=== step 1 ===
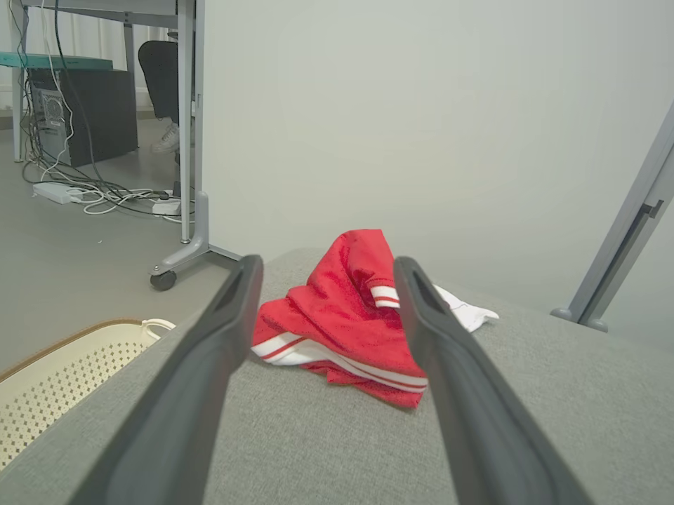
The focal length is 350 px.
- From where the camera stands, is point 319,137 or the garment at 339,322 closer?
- the garment at 339,322
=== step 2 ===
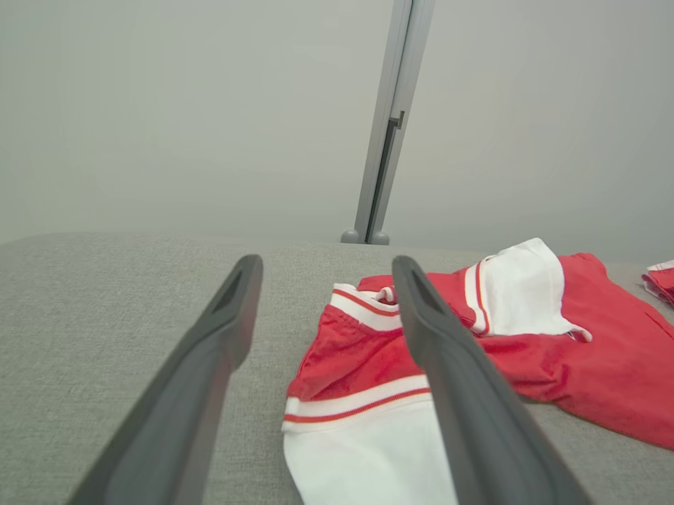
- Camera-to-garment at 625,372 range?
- around 26.4cm
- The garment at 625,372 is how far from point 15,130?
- around 96.9cm
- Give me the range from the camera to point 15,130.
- around 62.1cm
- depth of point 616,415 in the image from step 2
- around 23.4cm
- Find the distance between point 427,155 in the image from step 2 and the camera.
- around 70.8cm
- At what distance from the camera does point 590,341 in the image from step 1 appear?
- around 41.4cm
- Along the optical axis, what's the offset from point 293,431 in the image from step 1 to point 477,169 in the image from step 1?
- around 45.8cm
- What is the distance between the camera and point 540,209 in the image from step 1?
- around 68.6cm
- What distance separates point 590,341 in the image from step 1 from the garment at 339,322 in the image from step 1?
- around 33.7cm
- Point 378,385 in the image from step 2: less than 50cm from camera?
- yes
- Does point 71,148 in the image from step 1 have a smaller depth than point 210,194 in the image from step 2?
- no
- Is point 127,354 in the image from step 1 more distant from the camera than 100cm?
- no
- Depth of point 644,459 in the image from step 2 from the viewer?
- around 22.0cm
